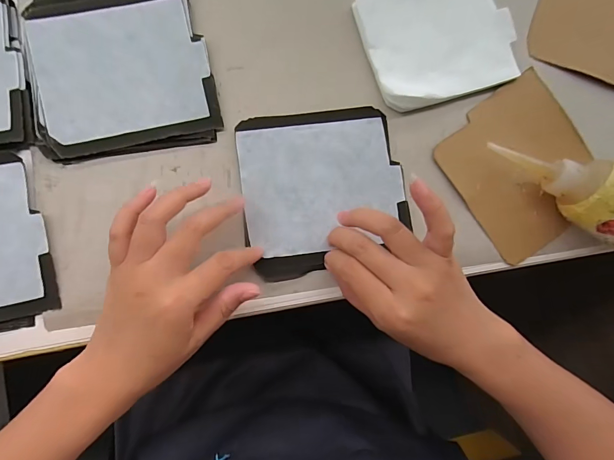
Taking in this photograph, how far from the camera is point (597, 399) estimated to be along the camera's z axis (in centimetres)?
30.0

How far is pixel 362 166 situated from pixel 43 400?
289 millimetres

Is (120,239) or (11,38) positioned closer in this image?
(120,239)

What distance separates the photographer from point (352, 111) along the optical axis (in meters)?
0.31

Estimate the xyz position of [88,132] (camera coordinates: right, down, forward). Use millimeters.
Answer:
(-177, -79, 287)

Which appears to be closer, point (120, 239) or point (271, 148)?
point (120, 239)

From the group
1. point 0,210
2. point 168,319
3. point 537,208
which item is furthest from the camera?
point 537,208

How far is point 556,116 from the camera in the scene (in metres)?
0.33

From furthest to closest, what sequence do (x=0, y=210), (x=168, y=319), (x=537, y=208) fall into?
(x=537, y=208)
(x=0, y=210)
(x=168, y=319)

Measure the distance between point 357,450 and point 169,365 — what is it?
0.464 ft

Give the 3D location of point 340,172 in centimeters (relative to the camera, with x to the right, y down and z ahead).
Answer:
(2.8, -5.0, 30.8)

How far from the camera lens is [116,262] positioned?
0.25 meters

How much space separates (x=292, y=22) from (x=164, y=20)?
0.11 meters

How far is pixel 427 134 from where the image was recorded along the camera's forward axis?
325 millimetres

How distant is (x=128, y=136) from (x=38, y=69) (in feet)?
0.28

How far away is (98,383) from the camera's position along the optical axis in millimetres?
240

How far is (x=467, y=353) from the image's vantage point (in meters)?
0.27

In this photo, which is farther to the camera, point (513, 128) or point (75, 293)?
point (513, 128)

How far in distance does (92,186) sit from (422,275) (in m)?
0.26

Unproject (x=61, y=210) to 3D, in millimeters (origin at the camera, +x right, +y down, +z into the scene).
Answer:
(-197, -16, 287)

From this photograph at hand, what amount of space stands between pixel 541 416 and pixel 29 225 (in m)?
0.42

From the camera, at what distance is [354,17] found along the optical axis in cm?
31.8

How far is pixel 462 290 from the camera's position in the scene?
0.881ft
